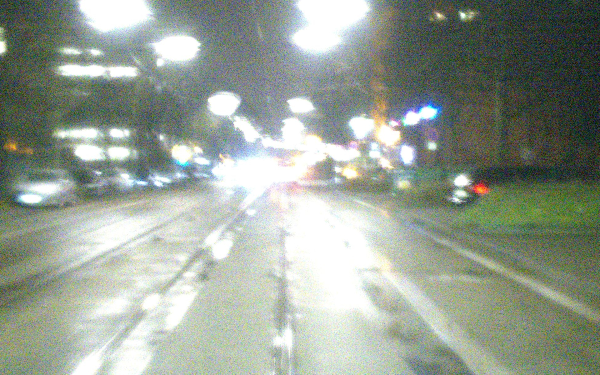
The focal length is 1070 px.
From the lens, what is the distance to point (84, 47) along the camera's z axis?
4518cm

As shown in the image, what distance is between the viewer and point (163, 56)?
63.0 metres

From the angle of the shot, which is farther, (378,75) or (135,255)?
(378,75)

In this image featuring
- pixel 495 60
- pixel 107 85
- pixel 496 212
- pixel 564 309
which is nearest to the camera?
pixel 564 309

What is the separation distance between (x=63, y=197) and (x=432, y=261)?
25146 millimetres

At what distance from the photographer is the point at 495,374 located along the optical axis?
7844mm

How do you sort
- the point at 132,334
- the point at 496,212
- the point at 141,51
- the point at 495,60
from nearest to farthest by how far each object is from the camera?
the point at 132,334, the point at 496,212, the point at 495,60, the point at 141,51

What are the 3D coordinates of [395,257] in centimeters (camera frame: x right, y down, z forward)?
(157, 117, 1723)

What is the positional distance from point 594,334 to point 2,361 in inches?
208

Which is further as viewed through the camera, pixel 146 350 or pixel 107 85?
pixel 107 85

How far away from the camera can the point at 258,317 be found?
10.4 m

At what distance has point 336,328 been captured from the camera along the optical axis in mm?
9917

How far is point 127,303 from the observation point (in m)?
11.5

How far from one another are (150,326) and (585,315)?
4510mm

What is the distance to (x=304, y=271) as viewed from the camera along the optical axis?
14.9 meters

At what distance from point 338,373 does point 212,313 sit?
3.16m

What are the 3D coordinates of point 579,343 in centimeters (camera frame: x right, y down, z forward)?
(247, 139, 940)

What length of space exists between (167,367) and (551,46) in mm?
36455

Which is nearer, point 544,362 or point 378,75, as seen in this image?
point 544,362

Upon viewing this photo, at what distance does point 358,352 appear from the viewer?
863 centimetres

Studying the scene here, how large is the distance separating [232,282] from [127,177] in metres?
46.6

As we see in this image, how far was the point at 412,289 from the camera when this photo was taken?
508 inches

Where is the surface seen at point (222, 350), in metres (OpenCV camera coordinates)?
(-0.61, 1.33, 8.63)
